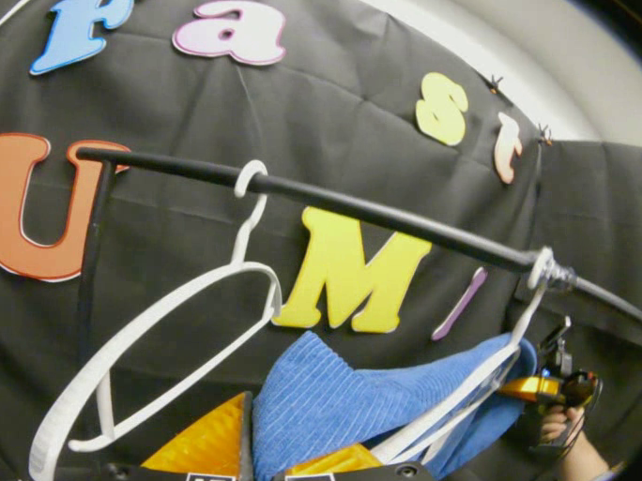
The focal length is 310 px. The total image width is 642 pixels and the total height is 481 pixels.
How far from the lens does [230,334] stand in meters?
0.528

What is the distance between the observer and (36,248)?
1.052 ft

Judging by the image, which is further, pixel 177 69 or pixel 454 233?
pixel 177 69

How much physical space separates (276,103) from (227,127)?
0.321 feet

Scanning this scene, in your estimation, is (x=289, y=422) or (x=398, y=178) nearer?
(x=289, y=422)

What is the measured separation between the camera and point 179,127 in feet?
1.314

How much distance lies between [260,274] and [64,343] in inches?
16.38

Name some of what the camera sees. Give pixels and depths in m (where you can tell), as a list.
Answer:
- black rail (379, 212): 0.188 m
- blue ribbed garment (342, 394): 0.109 m
- empty white hanger (154, 342)

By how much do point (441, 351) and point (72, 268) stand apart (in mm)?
954

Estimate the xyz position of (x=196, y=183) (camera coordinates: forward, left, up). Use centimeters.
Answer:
(43.8, 19.2, 10.7)

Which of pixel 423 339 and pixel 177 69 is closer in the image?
pixel 177 69

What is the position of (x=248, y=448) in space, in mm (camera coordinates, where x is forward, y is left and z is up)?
(75, 21, -79)

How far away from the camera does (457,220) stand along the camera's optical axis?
73.2 centimetres

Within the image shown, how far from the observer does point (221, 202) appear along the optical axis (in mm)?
466

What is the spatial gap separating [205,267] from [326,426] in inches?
17.39

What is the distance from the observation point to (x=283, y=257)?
21.42 inches

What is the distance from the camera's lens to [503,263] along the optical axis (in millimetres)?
175

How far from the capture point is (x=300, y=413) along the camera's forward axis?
3.80 inches
